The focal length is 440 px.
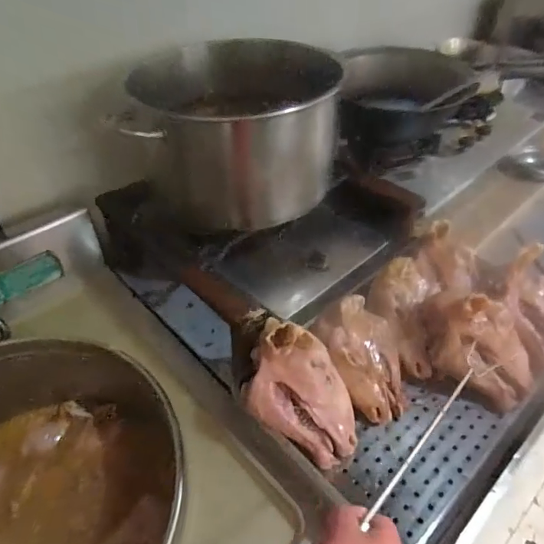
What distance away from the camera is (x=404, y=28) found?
193.1cm

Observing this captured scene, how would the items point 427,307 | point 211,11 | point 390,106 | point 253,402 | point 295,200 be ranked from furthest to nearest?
1. point 211,11
2. point 390,106
3. point 295,200
4. point 427,307
5. point 253,402

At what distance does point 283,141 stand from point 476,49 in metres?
0.91

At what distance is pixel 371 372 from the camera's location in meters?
0.71

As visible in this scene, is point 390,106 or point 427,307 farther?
point 390,106

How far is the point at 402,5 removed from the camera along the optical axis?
1.90 meters

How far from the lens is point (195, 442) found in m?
0.72

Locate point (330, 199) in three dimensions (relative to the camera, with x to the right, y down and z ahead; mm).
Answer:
(122, -151, 916)

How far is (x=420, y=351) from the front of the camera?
29.85 inches

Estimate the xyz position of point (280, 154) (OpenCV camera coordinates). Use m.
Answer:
(0.015, -0.211, 0.793)

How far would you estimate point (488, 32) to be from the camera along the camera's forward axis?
1.77 meters

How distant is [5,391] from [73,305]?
236mm

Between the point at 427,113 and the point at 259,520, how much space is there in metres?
0.92

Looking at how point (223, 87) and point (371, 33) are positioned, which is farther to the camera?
point (371, 33)

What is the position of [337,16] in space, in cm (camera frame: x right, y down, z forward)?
(29.6, -115.1, 196.4)

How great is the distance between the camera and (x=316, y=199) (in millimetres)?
885

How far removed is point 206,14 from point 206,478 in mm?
1876

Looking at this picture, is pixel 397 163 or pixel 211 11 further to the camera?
pixel 211 11

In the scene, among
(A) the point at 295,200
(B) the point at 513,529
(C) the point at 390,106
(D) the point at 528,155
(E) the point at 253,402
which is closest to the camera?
(E) the point at 253,402

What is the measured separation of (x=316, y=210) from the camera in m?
0.92

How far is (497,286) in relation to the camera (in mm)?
805

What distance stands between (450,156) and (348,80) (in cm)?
33.0

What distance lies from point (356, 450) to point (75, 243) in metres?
0.76
